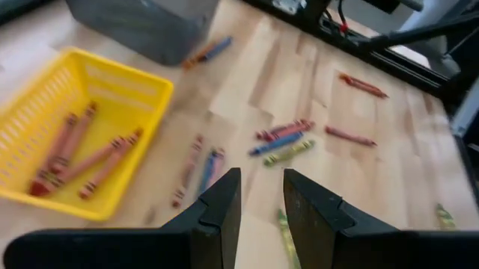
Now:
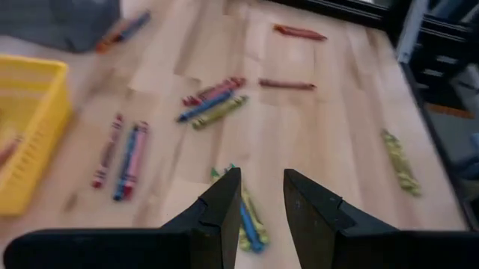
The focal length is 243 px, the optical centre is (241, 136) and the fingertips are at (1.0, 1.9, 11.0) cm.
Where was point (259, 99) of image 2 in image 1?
[325, 146]
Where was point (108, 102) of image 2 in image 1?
[190, 121]
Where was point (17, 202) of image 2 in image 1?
[108, 208]
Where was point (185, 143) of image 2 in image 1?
[256, 179]
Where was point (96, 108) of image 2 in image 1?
[179, 125]
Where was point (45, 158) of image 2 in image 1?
[132, 169]
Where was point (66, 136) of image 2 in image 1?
[152, 149]
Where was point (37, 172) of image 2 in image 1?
[125, 182]
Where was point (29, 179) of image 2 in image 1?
[119, 188]
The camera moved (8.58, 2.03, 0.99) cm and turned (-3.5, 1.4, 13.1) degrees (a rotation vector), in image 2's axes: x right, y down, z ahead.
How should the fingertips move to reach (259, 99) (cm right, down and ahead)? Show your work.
In image 1: (325, 146)
Lens distortion: small
With the camera's turn undone = (325, 146) rotated by (3.5, -1.4, -13.1) degrees = (317, 113)
Parallax in x = 317 − 259 = 58 px
Pixels from centre = 317 − 241 = 76 px
Depth = (focal length × move right − pixels from centre × move ahead) ÷ parallax = (243 × 8.58 − 76 × 0.99) ÷ 58 = (2084.94 − 75.24) ÷ 58 = 2009.7 ÷ 58 = 34.6 cm
Right of the camera ≈ 2.5 cm
Down from the camera ≈ -5.4 cm
From the fingertips = (right, down, depth) − fingertips = (2.5, -5.4, 34.6) − (1.0, 1.9, 11.0) = (1.5, -7.3, 23.6) cm
Between the fingers? no
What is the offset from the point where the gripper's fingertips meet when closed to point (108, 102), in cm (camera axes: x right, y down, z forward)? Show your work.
In image 1: (190, 121)
Lens distortion: small
With the camera's turn undone = (190, 121) rotated by (3.5, -1.4, -13.1) degrees = (180, 119)
Parallax in x = 180 − 108 = 72 px
Pixels from centre = 180 − 241 = -61 px
Depth = (focal length × move right − pixels from centre × move ahead) ÷ parallax = (243 × 8.58 − (-61) × 0.99) ÷ 72 = (2084.94 − (-60.39)) ÷ 72 = 2145.33 ÷ 72 = 29.8 cm
Right of the camera ≈ -16.6 cm
Down from the camera ≈ -4.2 cm
From the fingertips = (right, down, depth) − fingertips = (-16.6, -4.2, 29.8) − (1.0, 1.9, 11.0) = (-17.6, -6.1, 18.8) cm
Between the fingers? no
